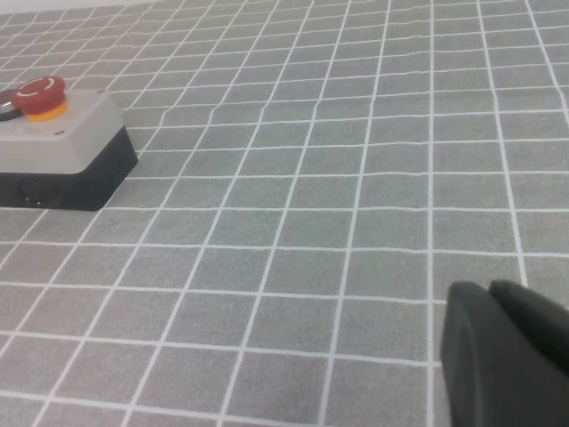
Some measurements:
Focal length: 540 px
Along the viewing direction, how far away is the box, in mm? Answer in a sentence.
=> The picture puts the box at a depth of 370 mm.
